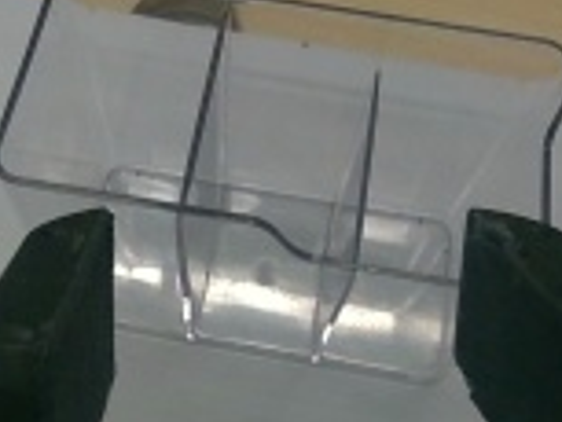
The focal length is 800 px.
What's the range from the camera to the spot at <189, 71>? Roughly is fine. 0.22 m
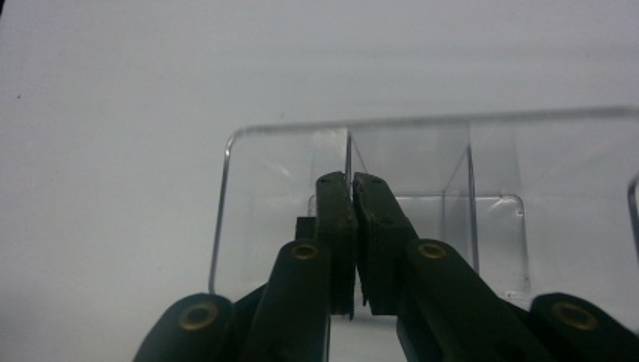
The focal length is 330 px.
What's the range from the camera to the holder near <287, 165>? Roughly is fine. 0.22 m
